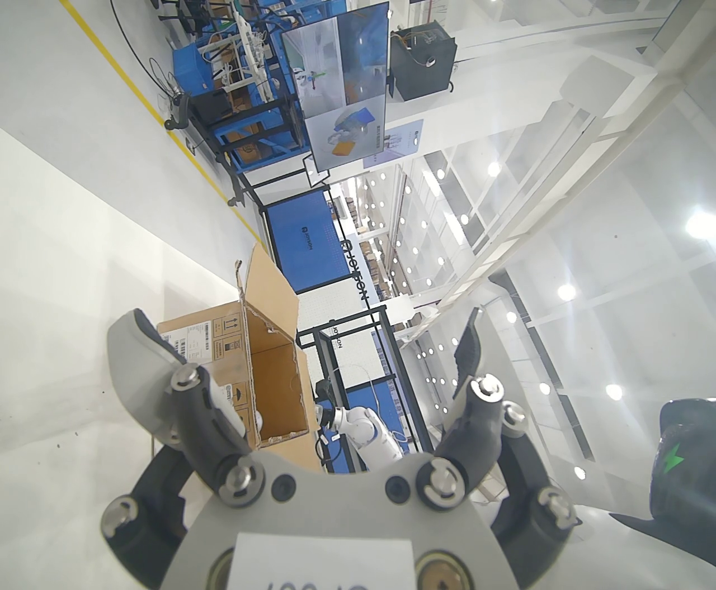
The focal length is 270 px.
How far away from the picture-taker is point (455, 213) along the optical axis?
6.428 meters

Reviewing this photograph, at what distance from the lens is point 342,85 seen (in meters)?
2.293

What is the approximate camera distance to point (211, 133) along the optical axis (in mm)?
2433

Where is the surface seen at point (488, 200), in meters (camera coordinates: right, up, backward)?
(3.346, 2.283, -6.021)

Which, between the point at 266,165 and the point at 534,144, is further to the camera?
the point at 534,144

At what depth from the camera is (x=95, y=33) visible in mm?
1365

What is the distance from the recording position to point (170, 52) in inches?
97.02

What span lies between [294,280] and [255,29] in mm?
2893

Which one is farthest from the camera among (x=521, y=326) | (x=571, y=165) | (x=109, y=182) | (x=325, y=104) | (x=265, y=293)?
(x=521, y=326)

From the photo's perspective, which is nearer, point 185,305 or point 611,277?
point 185,305

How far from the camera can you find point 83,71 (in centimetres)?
121.9

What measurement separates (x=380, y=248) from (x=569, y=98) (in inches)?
169.79

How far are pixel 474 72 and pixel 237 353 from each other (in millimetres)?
4820

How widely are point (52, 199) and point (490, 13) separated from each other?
6.122 metres

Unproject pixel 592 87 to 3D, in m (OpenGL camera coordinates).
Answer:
(3.678, 3.134, -3.532)

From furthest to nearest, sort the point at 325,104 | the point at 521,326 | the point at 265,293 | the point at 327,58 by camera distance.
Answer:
1. the point at 521,326
2. the point at 325,104
3. the point at 327,58
4. the point at 265,293

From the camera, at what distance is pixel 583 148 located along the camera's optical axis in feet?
14.493

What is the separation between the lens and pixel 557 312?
6495 mm

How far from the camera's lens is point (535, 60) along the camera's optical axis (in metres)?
3.416

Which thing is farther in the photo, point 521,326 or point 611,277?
point 521,326

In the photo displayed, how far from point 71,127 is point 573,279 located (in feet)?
26.585

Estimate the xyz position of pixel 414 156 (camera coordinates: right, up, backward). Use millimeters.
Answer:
(1105, 2215, -4065)

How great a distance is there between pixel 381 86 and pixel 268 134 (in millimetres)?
1173
